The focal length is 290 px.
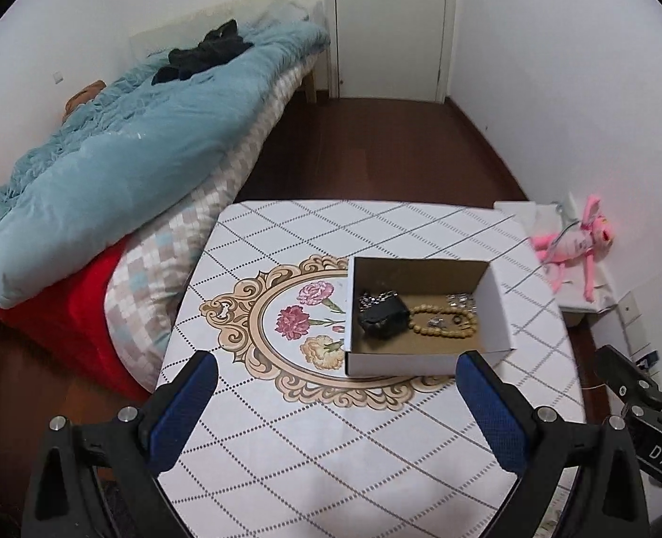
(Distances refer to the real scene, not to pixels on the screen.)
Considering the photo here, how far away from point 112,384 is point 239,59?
1.112 metres

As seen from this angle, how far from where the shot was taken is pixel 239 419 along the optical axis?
28.4 centimetres

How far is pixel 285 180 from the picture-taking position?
4.317 ft

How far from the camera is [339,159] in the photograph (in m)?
1.415

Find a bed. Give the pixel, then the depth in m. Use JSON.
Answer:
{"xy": [119, 173], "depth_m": 0.364}

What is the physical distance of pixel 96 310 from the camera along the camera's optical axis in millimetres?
335

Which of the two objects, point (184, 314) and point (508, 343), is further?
point (184, 314)

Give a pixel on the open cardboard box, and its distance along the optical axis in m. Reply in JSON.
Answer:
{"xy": [399, 364], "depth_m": 0.280}

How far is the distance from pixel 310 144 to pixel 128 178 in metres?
1.304

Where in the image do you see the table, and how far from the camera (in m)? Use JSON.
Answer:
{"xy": [285, 467], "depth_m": 0.252}

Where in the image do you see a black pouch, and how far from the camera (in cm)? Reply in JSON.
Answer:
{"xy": [384, 318], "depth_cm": 30.1}

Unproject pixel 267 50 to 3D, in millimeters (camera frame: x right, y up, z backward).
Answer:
(-273, 930, -962)

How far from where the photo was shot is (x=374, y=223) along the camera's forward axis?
46.6cm

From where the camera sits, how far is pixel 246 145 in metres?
0.682

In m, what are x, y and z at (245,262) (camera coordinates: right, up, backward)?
(-0.129, 0.010, -0.427)

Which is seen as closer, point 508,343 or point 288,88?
point 508,343

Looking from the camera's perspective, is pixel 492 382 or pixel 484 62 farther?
pixel 484 62

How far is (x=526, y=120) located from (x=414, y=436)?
1362mm

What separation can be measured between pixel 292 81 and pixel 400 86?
48.72 inches

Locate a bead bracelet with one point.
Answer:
(446, 322)

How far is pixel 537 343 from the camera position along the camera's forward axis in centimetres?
31.7

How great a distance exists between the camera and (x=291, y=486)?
0.238m
